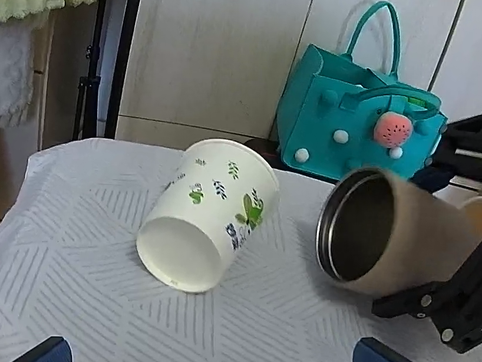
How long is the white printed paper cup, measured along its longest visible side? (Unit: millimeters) Approx. 96 millimeters
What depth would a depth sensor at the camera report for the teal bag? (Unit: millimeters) Approx. 705 millimeters
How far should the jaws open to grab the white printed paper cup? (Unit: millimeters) Approx. 53 millimeters
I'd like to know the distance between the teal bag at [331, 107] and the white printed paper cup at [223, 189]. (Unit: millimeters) Approx. 540 millimeters
